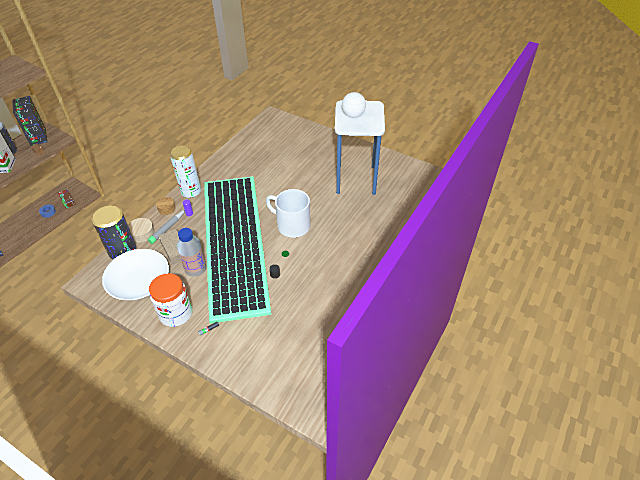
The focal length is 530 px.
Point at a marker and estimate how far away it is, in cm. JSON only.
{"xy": [165, 227], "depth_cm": 127.1}
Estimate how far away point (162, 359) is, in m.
1.796
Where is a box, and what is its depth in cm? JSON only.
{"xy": [170, 245], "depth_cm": 121.8}
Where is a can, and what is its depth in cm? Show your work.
Position in the image: (113, 231)
Edges: (102, 207), (123, 252)
Apparent span = √((123 − 102)² + (252 − 207)²) = 50 px
Real span ≈ 11.2 cm
Distance = focal length × real span / apparent span = 530 × 11.2 / 50 = 118.7 cm
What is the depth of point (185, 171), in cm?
128.9
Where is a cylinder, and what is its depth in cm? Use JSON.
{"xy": [165, 206], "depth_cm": 130.9}
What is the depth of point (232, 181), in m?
1.375
